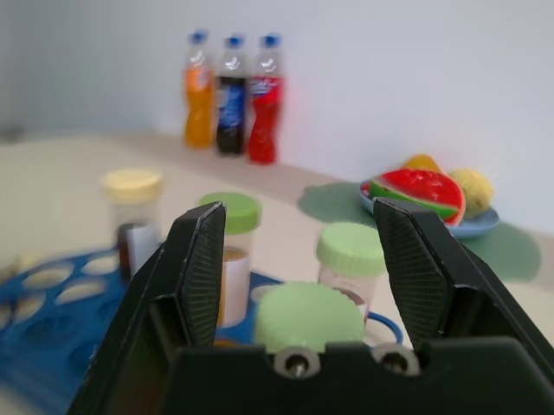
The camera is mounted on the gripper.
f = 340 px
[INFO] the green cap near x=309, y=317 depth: 100 millimetres
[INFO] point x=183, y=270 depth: 68 millimetres
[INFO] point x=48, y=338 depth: 180 millimetres
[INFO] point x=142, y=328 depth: 60 millimetres
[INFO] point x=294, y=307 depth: 105 millimetres
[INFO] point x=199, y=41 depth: 745 millimetres
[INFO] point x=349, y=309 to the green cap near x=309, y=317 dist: 12 millimetres
